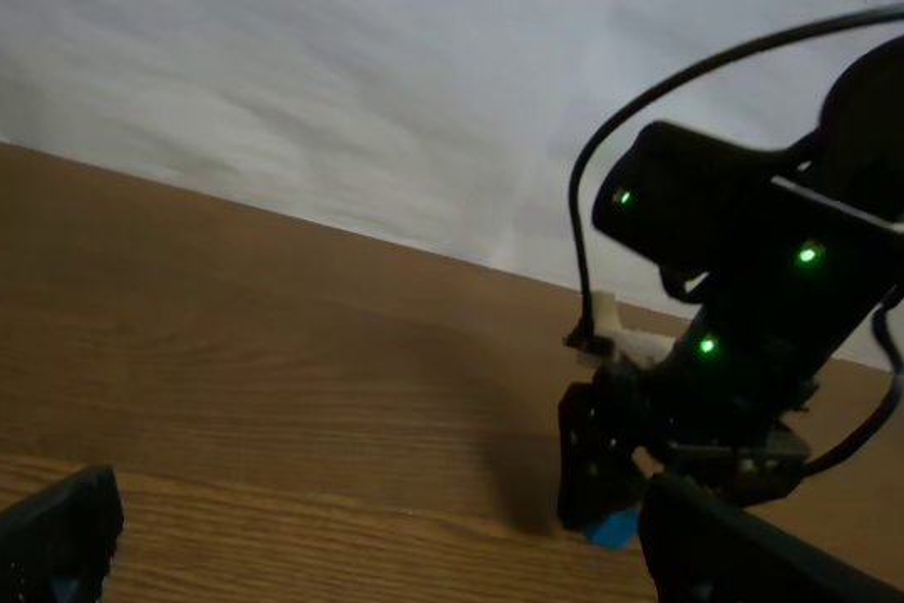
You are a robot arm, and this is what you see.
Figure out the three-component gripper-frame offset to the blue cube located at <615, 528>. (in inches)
right by 5.5 inches, down by 7.9 inches, forward by 6.9 inches
